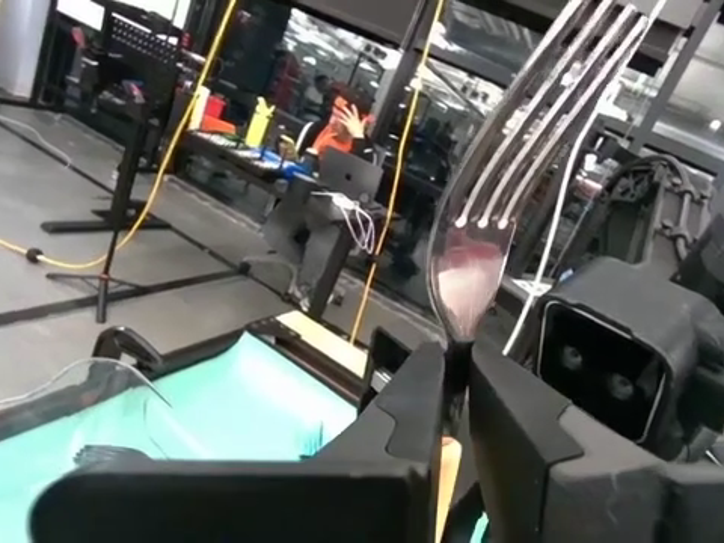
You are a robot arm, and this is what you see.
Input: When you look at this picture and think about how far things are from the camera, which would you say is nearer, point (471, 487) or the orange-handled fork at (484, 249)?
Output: The closer one is the orange-handled fork at (484, 249).
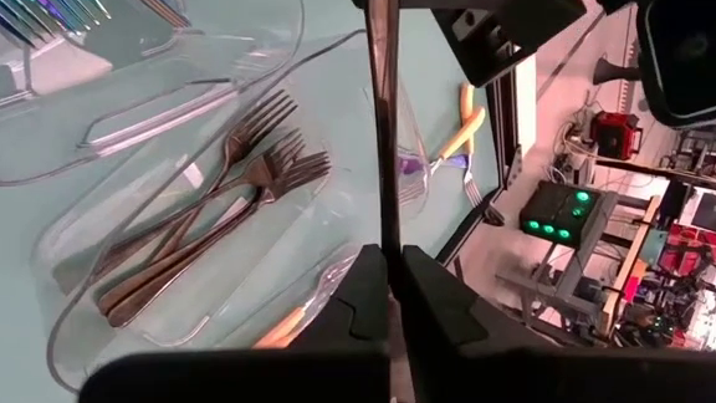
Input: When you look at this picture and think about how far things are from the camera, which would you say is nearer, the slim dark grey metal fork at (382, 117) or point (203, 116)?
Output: The closer one is the slim dark grey metal fork at (382, 117).
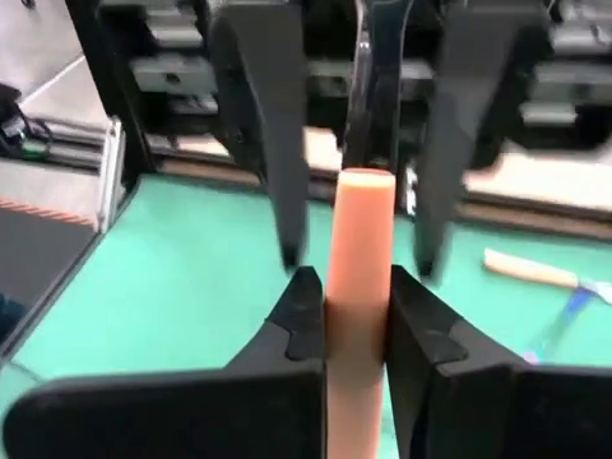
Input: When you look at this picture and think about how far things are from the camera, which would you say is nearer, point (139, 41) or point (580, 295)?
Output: The closer one is point (139, 41).
